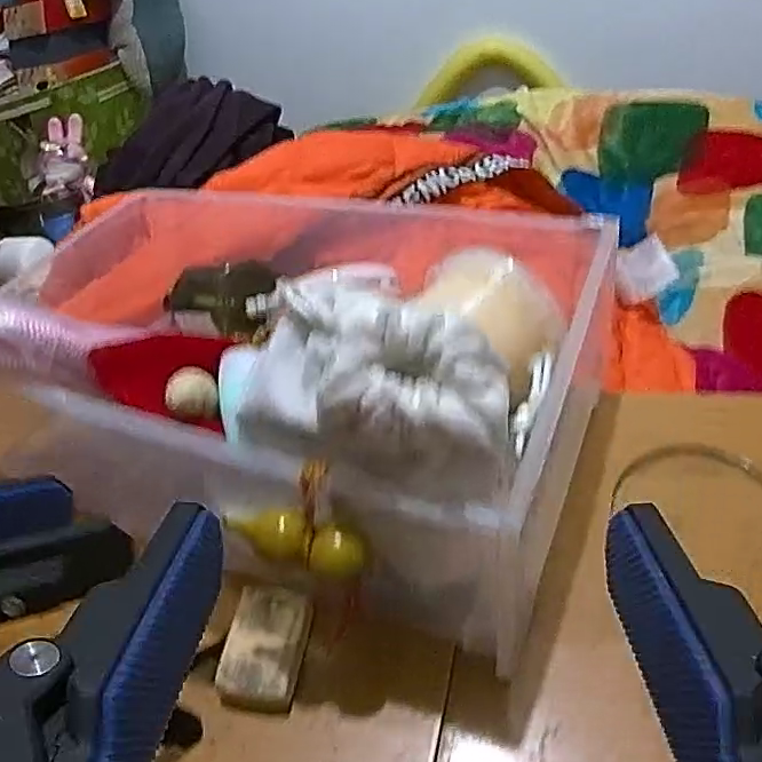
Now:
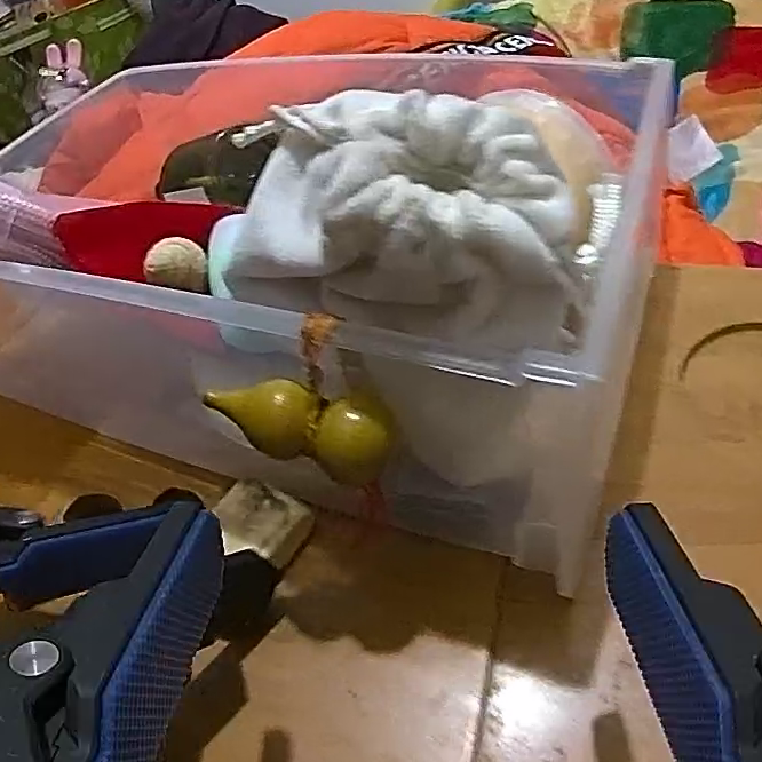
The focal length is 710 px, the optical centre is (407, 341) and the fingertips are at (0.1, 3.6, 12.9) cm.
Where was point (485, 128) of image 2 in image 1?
[443, 335]
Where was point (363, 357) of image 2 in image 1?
[346, 497]
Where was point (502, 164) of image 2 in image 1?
[453, 367]
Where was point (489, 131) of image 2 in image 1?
[445, 337]
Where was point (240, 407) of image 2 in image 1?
[253, 530]
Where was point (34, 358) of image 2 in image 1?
[60, 456]
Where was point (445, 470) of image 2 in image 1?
[409, 574]
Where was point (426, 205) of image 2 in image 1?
[396, 397]
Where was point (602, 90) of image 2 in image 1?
[557, 245]
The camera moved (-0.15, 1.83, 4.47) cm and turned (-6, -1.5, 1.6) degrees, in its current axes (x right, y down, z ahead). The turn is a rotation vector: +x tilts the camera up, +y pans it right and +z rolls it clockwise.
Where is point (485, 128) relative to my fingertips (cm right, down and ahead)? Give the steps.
Match in image 1: (443, 335)
Lens distortion: small
With the camera's turn undone = (443, 335) rotated by (6, 1.5, -1.6) degrees = (461, 259)
Shift in y = 259 − 128 = 131 px
Pixels from centre = 259 − 341 = -82 px
Depth = (focal length × move down − pixels from centre × move ahead) ÷ shift = (710 × 1.83 − (-82) × 4.47) ÷ 131 = (1299.3 − (-366.54)) ÷ 131 = 1665.84 ÷ 131 = 12.7 cm
Right of the camera = (x − centre x) × depth ÷ focal length = (485 − 407) × 12.7 ÷ 710 = 1.4 cm
Down from the camera = (y − centre y) × depth ÷ focal length = (128 − 341) × 12.7 ÷ 710 = -3.8 cm
From the fingertips = (right, down, depth) − fingertips = (1.4, -3.8, 12.7) − (0.1, 3.6, 12.9) = (1.3, -7.4, -0.2) cm
Between the fingers? no
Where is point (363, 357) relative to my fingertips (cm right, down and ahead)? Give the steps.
Match in image 1: (346, 497)
Lens distortion: small
With the camera's turn undone = (346, 497) rotated by (6, 1.5, -1.6) degrees = (369, 422)
Shift in y = 422 − 357 = 65 px
Pixels from centre = 422 − 341 = 81 px
Depth = (focal length × move down − pixels from centre × move ahead) ÷ shift = (710 × 1.83 − 81 × 4.47) ÷ 65 = (1299.3 − 362.07) ÷ 65 = 937.23 ÷ 65 = 14.4 cm
Right of the camera = (x − centre x) × depth ÷ focal length = (363 − 407) × 14.4 ÷ 710 = -0.9 cm
Down from the camera = (y − centre y) × depth ÷ focal length = (357 − 341) × 14.4 ÷ 710 = 0.3 cm
From the fingertips = (right, down, depth) − fingertips = (-0.9, 0.3, 14.4) − (0.1, 3.6, 12.9) = (-1.0, -3.3, 1.5) cm
Between the fingers? no
